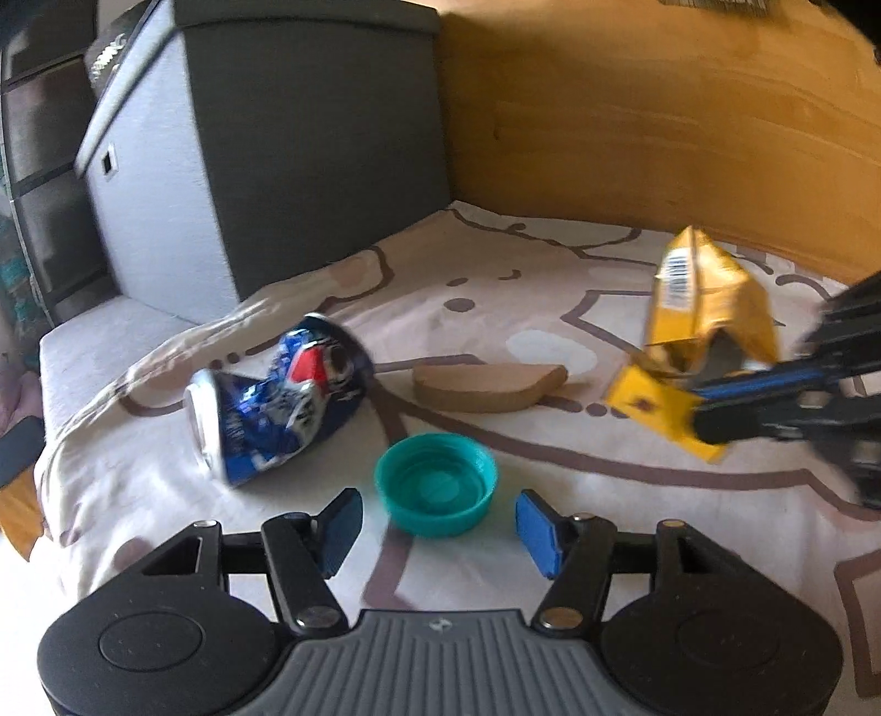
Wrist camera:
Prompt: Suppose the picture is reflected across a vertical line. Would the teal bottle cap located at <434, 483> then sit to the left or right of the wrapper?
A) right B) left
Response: A)

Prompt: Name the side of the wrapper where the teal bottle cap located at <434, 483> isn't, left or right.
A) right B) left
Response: A)

